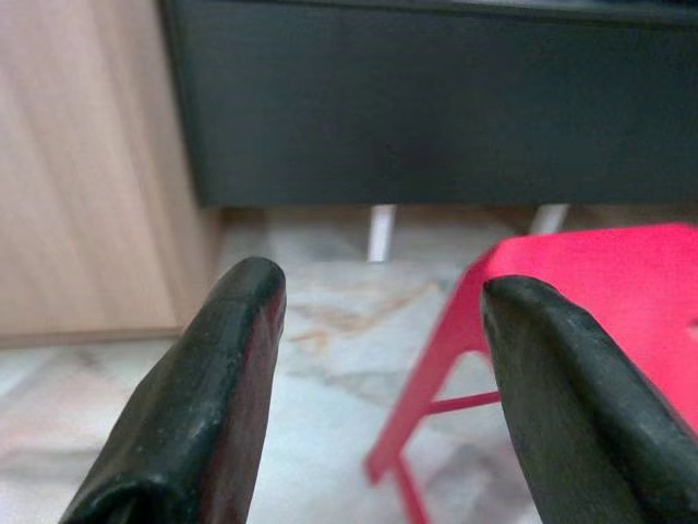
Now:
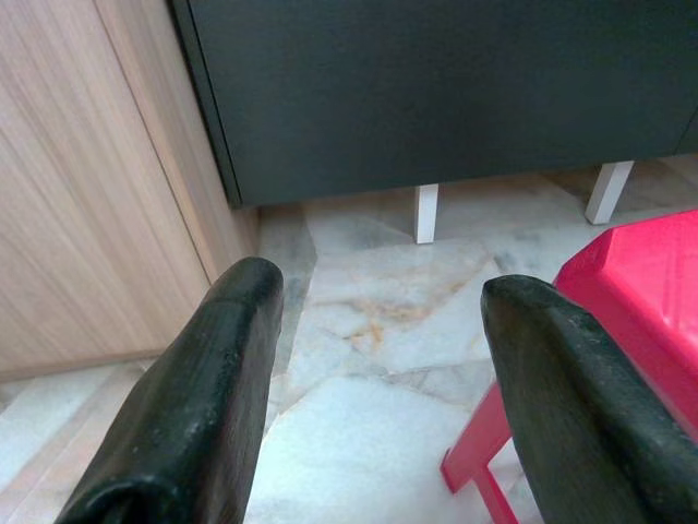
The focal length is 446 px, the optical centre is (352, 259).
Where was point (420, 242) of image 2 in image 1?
[371, 260]
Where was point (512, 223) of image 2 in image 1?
[457, 252]
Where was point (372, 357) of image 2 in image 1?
[314, 359]
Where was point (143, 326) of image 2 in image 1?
[98, 306]
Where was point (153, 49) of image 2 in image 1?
[142, 53]
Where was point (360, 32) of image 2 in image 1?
[330, 63]
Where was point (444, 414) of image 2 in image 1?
[375, 415]
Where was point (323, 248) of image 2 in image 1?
[282, 256]
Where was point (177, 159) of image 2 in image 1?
[152, 152]
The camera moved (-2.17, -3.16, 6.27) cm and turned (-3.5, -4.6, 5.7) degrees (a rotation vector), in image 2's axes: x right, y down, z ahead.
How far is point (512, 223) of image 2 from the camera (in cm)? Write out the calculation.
Same point in image 1: (457, 252)
Lens distortion: small
Without the rotation = (457, 252) rotated by (3.5, 4.6, -5.7) degrees = (493, 212)
Disparity in x = 493 - 512 = -19 px
Pixels from centre = 493 - 352 = 141 px
Depth = (focal length * move right - pixels from centre * move ahead) / disparity = (446 * (-2.17) - 141 * 6.27) / (-19) = (-967.82 - 884.07) / (-19) = -1851.89 / (-19) = 97.5 cm
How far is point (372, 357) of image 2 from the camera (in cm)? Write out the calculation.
Same point in image 1: (314, 359)
Lens distortion: small
Without the rotation = (314, 359) rotated by (3.5, 4.6, -5.7) degrees = (359, 332)
Disparity in y = 332 - 357 = -25 px
Pixels from centre = 332 - 259 = 73 px
Depth = (focal length * move down - pixels from centre * move ahead) / disparity = (446 * (-3.16) - 73 * 6.27) / (-25) = (-1409.36 - 457.71) / (-25) = -1867.07 / (-25) = 74.7 cm
